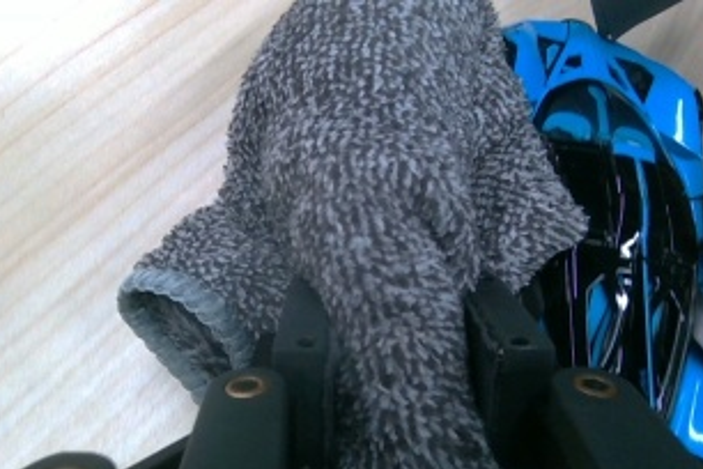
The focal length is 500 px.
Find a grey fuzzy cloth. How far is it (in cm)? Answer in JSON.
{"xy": [394, 194], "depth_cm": 7.9}
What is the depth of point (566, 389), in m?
0.066
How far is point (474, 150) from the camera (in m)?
0.094
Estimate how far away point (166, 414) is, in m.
0.120
